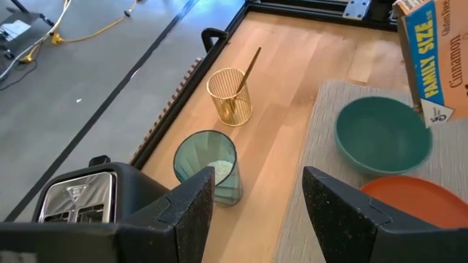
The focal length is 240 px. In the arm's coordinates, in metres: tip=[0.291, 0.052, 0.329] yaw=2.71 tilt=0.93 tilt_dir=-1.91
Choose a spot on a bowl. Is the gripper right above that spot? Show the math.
Bowl: at (382, 134)
Spot straight below the gripper: (270, 256)
Offset right in the picture ~ 0.229 m
Offset up in the picture ~ 0.197 m
Picture right, in the arm's axes = (cos(yaw), sin(yaw)) = (cos(2.71), sin(2.71)) = (-0.908, 0.418)
Picture up, in the arm's axes = (-sin(yaw), cos(yaw)) = (-0.418, -0.908)
Move = offset right * picture right + offset up * picture up = 0.229 * (-0.908, 0.418) + 0.197 * (-0.418, -0.908) = (-0.290, -0.083) m
New position = tip + move = (0.291, 0.052) + (-0.290, -0.083) = (0.001, -0.031) m
Length of the move = sqrt((-0.290)**2 + (-0.083)**2) = 0.302 m
Lined up (within 0.02 m)? 0.302 >= 0.02, so no
